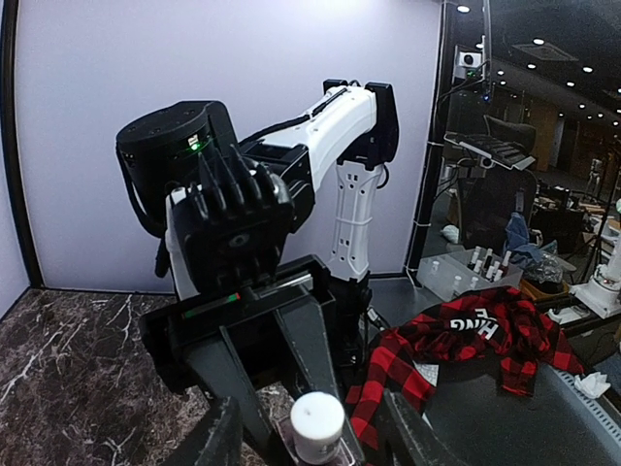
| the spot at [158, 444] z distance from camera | 36.7 cm |
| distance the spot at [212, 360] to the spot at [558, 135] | 581.2 cm |
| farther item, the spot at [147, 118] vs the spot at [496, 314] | the spot at [496, 314] |
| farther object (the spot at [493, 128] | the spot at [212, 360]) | the spot at [493, 128] |
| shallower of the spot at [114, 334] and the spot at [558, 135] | the spot at [114, 334] |
